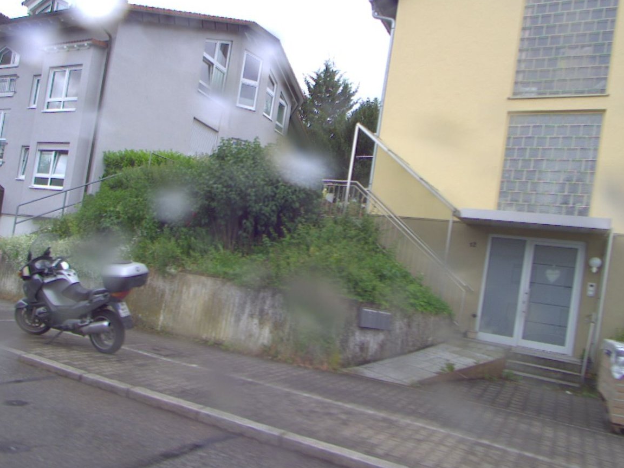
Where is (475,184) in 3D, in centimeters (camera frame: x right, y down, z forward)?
(381, -110, 1314)

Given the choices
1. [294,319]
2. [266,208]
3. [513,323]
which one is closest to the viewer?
[294,319]

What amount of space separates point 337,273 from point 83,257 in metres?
5.76

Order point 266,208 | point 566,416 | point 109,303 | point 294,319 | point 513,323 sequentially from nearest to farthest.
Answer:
point 109,303 → point 566,416 → point 294,319 → point 266,208 → point 513,323

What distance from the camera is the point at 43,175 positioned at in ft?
63.2

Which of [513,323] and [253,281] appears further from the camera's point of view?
[513,323]

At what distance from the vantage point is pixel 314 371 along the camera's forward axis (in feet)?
27.6

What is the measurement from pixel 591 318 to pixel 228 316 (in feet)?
25.1

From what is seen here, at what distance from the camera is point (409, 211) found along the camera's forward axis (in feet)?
44.9

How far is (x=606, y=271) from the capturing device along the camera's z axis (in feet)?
38.5

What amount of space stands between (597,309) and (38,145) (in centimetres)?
1864

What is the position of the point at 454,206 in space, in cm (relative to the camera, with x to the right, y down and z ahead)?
(335, -61, 1319)

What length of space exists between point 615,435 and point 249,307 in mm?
5720

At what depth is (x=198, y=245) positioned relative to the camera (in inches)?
434

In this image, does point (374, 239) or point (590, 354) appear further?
point (374, 239)

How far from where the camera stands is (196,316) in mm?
10019

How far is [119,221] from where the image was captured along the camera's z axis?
11884 mm

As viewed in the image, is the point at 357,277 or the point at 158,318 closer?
the point at 357,277

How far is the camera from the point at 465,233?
42.9ft

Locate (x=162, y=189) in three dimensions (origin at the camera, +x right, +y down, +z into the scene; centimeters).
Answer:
(-358, -103, 1258)

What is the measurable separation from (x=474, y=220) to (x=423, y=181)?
160cm

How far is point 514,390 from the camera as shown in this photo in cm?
895

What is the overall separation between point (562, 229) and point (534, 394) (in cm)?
428
